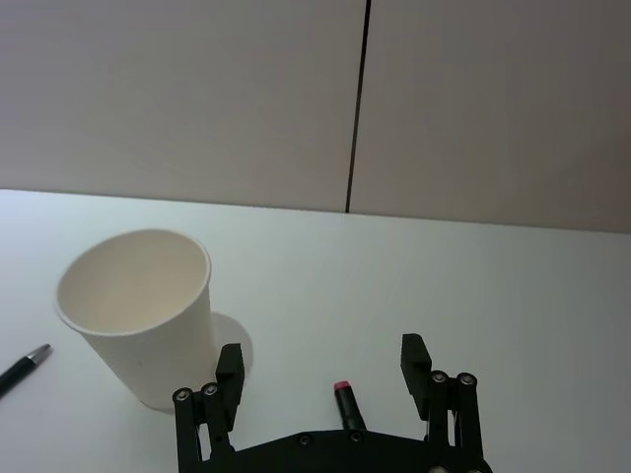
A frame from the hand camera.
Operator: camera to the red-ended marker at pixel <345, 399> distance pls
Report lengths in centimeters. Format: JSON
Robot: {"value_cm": 28.7}
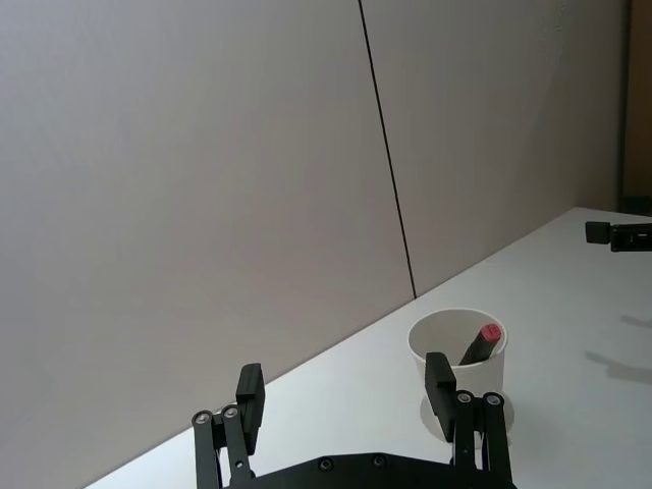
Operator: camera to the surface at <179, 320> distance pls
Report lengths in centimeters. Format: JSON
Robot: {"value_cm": 46.4}
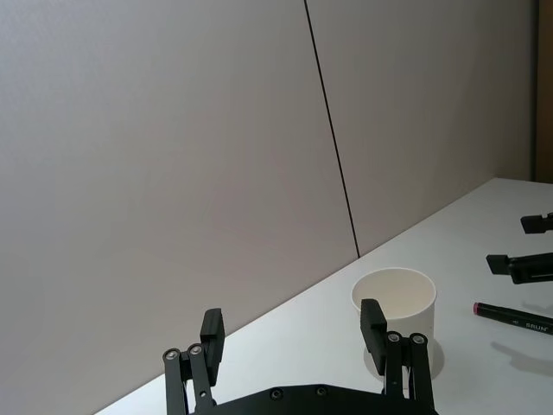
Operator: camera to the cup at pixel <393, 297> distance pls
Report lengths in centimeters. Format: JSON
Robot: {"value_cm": 39.9}
